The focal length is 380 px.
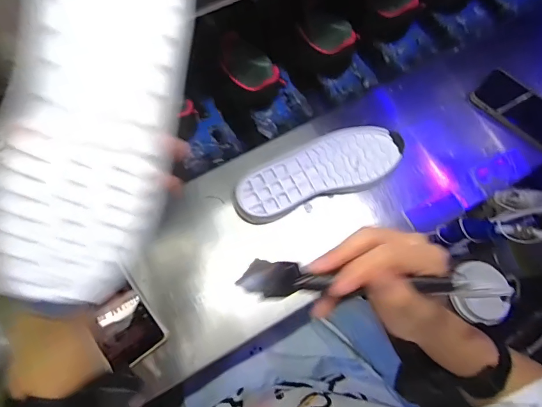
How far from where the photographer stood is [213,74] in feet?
2.117

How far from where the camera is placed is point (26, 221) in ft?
0.778

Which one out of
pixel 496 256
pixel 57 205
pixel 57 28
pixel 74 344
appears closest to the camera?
pixel 57 28

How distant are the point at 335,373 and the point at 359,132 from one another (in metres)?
0.362

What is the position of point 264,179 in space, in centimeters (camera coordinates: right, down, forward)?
(-1.1, -3.6, 56.6)

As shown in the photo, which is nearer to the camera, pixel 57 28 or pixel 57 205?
pixel 57 28

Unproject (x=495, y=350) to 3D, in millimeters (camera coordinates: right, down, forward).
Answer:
(202, 132, 350)

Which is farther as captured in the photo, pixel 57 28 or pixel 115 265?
pixel 115 265

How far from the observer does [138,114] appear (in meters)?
0.246

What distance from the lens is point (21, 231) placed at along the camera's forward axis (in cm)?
23.6

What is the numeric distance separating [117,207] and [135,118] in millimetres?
63

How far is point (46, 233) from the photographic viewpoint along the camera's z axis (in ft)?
0.800

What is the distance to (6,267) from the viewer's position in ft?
0.769

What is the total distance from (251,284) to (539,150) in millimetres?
595

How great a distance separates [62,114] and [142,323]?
13.20 inches

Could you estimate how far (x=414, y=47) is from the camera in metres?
0.722

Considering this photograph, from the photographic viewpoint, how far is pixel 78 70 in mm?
230

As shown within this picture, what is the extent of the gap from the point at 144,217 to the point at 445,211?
0.468 metres

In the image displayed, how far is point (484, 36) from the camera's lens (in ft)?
2.500

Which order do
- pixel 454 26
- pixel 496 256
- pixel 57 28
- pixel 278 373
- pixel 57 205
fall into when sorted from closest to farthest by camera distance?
pixel 57 28
pixel 57 205
pixel 278 373
pixel 496 256
pixel 454 26

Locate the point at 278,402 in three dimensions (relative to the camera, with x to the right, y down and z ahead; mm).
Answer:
(8, 238, 453)

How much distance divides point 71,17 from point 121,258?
0.158 meters

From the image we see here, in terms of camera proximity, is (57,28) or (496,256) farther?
(496,256)
